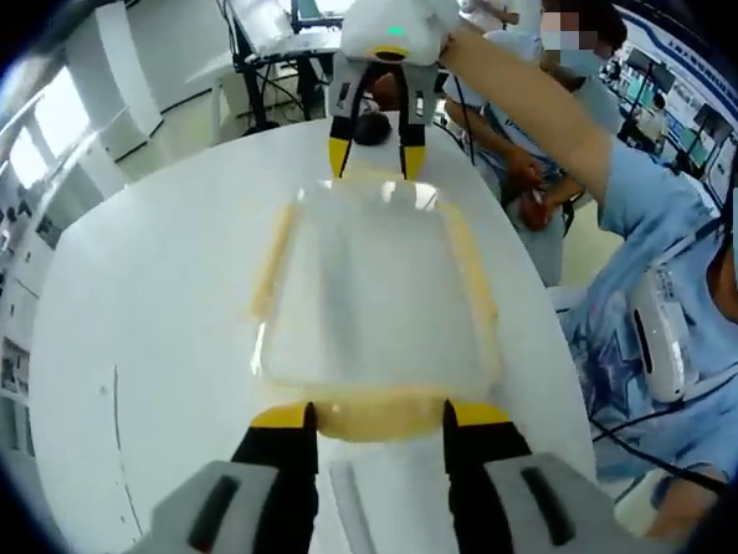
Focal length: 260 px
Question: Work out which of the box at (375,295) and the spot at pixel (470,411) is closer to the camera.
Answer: the spot at pixel (470,411)

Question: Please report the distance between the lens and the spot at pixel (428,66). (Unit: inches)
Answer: around 6.7 in

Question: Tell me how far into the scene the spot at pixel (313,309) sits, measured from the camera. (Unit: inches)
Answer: around 10.0 in

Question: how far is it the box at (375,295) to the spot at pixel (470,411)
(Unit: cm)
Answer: around 17.7 cm

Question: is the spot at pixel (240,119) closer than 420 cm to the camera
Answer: yes

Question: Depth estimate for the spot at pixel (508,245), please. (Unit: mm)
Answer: around 288 mm

